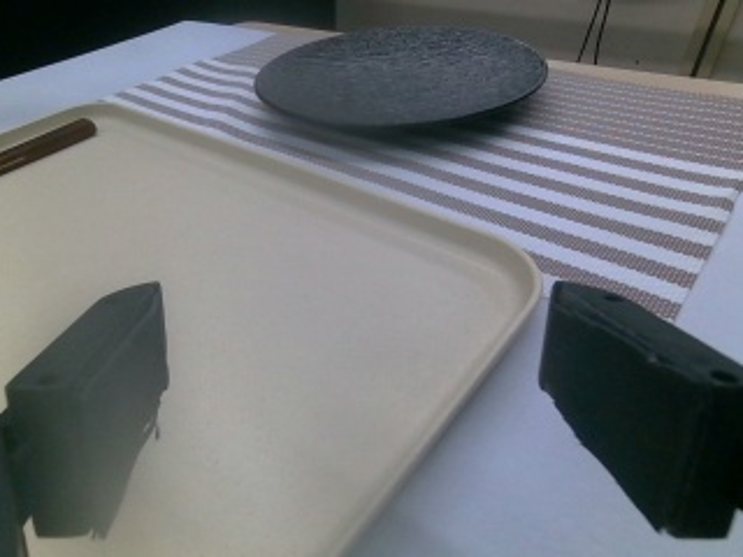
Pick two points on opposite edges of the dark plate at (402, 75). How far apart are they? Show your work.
Real size ≈ 20.2 cm
Edge pixels: (256, 77), (544, 77)
Apparent size = 544 - 256 = 288 px
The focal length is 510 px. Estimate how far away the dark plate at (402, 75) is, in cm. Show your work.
Distance = focal length * real size / apparent size = 510 * 20.2 / 288 = 35.8 cm
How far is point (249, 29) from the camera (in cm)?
59.1
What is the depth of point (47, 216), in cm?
28.8
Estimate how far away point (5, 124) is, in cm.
42.1
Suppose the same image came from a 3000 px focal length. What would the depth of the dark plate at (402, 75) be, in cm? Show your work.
Distance = focal length * real size / apparent size = 3000 * 20.2 / 288 = 210.4 cm
